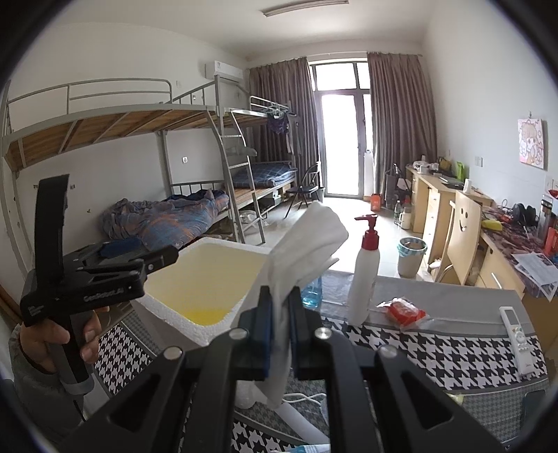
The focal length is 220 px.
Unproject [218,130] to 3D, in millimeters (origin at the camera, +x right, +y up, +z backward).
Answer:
(-589, 1042, -1833)

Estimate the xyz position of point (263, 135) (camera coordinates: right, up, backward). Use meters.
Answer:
(-0.304, 1.982, -3.820)

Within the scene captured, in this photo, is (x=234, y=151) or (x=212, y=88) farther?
(x=212, y=88)

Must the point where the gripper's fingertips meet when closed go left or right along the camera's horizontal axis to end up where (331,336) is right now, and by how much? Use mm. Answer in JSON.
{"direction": "right", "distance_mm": 19}

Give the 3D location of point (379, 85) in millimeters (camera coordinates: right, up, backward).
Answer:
(1667, 2527, -2585)

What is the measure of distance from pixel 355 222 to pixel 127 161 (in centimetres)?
295.0

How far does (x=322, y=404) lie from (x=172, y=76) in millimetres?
3395

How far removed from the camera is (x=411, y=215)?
92.03 inches

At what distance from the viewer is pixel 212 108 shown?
1657 mm

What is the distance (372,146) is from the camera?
3.135 metres

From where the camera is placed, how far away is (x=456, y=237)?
91.5cm

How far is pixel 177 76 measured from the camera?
2.106 m

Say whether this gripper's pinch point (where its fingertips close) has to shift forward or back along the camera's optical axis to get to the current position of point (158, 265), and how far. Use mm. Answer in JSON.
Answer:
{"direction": "forward", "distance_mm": 37}

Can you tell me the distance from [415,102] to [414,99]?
5.9 centimetres

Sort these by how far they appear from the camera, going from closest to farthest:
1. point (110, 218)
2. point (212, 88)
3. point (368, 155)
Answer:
1. point (110, 218)
2. point (212, 88)
3. point (368, 155)

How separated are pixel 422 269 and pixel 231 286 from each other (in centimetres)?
187.1

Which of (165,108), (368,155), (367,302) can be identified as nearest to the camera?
(367,302)

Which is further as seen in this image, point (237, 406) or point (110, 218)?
point (110, 218)

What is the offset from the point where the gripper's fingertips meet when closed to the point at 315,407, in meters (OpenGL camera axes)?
(0.048, -0.195, -0.091)

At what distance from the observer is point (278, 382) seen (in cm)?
9.2

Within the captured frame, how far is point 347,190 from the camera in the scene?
3801 mm

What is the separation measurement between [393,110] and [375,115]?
342 millimetres

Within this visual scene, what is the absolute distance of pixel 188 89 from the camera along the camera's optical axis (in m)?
2.341

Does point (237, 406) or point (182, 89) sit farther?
point (182, 89)

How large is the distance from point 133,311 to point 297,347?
0.509 m

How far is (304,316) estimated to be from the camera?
0.092 meters

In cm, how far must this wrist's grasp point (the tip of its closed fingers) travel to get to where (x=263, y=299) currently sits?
2.7
